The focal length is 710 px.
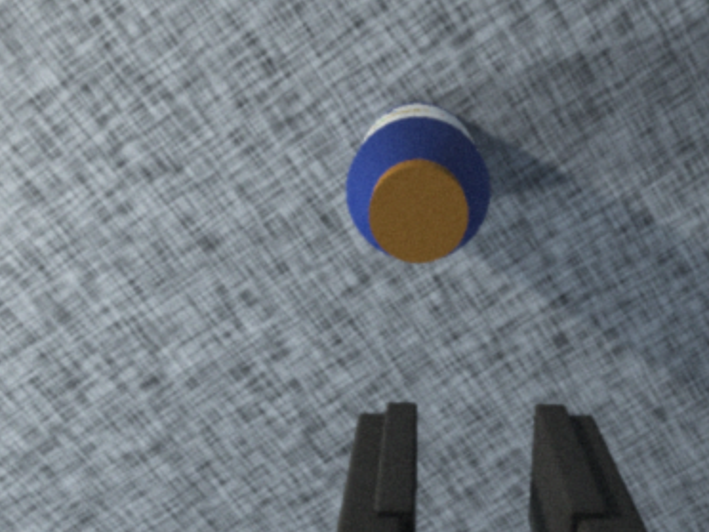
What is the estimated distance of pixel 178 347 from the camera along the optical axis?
360 millimetres

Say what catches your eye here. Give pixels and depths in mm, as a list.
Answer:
- bottle (418, 187): 210 mm

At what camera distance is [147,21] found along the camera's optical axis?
316 mm

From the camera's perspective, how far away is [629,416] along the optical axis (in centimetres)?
35.1

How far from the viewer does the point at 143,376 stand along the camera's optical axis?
1.203 feet

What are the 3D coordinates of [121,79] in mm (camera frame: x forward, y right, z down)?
(324, -101, -82)

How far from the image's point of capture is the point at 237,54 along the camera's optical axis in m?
0.32

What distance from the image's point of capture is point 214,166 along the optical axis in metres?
0.33

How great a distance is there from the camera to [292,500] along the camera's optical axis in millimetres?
381

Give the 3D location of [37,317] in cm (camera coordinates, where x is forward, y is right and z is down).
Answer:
(36.2, -15.2, 2.5)

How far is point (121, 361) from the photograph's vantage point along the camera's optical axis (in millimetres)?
365
